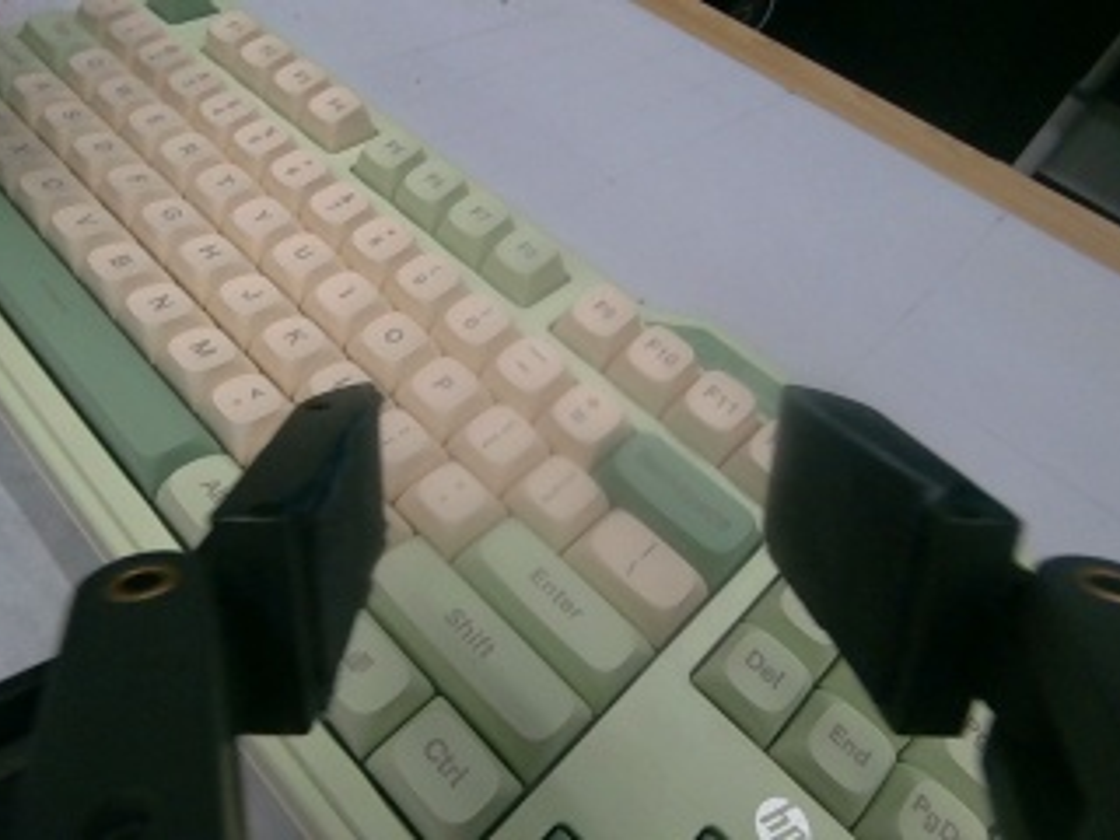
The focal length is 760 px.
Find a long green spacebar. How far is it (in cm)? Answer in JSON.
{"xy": [155, 435], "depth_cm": 16.1}
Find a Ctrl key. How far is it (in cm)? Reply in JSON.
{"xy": [449, 782], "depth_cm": 12.8}
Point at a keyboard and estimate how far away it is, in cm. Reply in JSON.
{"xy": [190, 246], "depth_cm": 19.7}
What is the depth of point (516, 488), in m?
0.168
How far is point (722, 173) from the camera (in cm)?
32.7
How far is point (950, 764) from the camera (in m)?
0.141
